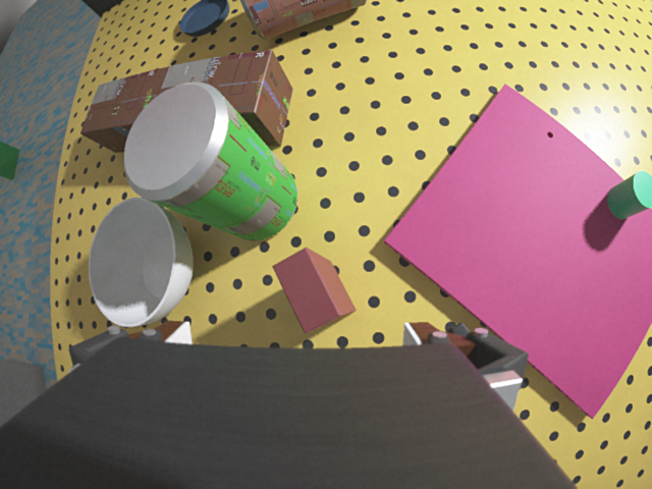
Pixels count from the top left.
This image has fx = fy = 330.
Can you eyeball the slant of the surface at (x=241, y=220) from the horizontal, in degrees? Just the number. 90
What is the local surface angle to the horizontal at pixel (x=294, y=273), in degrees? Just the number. 0
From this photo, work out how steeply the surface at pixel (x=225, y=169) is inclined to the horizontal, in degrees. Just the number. 90
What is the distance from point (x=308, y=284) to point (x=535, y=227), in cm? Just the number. 16.4
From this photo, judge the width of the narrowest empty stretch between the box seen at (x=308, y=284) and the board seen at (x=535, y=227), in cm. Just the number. 4.0
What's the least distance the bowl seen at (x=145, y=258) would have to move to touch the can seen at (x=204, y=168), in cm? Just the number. 2.1
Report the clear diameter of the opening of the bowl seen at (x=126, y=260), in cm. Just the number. 9.5
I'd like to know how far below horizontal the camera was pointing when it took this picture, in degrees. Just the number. 75
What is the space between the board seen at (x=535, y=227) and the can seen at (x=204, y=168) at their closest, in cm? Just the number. 7.1
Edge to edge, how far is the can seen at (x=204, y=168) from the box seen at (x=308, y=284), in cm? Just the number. 3.8
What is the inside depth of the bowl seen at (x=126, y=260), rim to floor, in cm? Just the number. 4.8
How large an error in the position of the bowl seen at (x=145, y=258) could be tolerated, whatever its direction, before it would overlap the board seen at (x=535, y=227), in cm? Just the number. 14.0
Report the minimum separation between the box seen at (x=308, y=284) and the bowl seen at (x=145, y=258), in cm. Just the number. 7.8
